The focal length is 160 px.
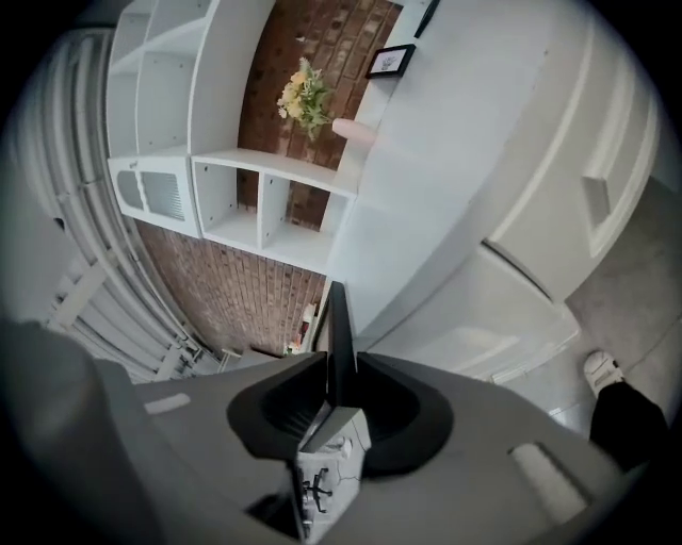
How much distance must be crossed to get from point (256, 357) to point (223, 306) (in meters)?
1.000

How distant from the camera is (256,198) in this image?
66.7 cm

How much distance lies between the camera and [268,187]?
1.278ft

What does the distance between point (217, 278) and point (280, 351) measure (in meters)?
1.379

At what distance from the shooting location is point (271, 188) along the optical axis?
16.31 inches

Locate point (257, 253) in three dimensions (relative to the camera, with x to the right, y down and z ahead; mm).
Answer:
(-305, -75, 520)

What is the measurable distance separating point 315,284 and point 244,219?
0.594 m

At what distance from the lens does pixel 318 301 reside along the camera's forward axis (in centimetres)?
116.8

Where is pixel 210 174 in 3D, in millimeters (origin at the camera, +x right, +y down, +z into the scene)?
(-440, -334, 383)

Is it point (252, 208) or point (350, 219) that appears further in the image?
point (252, 208)

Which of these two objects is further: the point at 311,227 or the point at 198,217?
the point at 311,227

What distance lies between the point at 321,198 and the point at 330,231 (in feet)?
0.512

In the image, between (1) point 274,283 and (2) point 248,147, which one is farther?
(1) point 274,283

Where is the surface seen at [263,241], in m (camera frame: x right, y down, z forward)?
(-0.270, -0.115, 0.499)

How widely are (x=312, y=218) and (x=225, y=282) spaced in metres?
0.946

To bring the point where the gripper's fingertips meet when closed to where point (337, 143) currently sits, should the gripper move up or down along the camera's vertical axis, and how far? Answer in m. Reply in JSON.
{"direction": "up", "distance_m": 0.554}

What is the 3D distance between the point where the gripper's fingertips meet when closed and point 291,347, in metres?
1.779

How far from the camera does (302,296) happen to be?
114.0 centimetres

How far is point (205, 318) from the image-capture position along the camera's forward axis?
5.347 ft

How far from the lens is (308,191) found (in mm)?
645

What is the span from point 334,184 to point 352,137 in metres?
0.167

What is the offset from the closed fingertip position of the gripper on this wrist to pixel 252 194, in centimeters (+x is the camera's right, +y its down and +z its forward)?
(-43.1, -43.8, 54.6)

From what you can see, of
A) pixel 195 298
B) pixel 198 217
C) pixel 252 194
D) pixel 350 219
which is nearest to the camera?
pixel 350 219

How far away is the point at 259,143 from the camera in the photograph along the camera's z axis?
499 millimetres

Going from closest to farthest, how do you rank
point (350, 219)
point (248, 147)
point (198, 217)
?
point (350, 219) → point (198, 217) → point (248, 147)

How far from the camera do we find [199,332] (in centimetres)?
205.0
